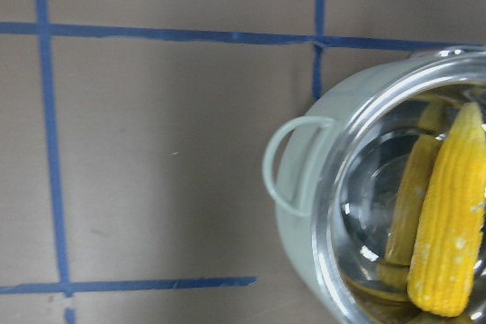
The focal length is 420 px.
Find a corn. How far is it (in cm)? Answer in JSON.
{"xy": [448, 239], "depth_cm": 35.1}
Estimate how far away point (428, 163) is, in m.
0.388
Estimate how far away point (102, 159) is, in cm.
41.3
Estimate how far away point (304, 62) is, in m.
0.419
